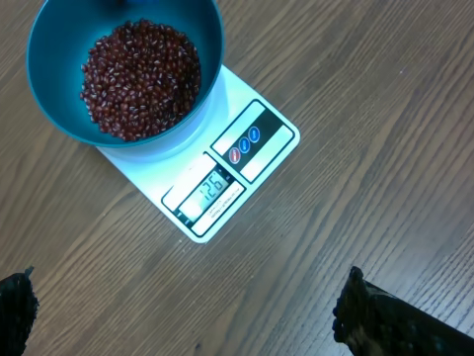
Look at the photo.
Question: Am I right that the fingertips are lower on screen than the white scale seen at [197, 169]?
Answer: Yes.

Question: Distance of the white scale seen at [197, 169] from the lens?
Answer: About 0.322 meters from the camera.

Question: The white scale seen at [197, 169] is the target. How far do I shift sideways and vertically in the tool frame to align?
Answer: The sideways and vertical offset from the gripper's axis to the white scale seen at [197, 169] is 0.006 meters right and 0.061 meters down.

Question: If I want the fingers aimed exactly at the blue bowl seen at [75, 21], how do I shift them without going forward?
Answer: 0.111 meters left and 0.073 meters up to line up with the blue bowl seen at [75, 21].

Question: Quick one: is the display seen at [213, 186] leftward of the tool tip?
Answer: No

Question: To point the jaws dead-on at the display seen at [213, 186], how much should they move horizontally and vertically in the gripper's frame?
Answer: Aligning the claw with the display seen at [213, 186] in the gripper frame takes 0.022 meters right and 0.075 meters down.

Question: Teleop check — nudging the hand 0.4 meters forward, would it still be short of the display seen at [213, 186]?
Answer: No

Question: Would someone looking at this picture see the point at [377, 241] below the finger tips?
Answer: No.

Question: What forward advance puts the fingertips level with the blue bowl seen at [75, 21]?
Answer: About 0.267 meters along the axis.

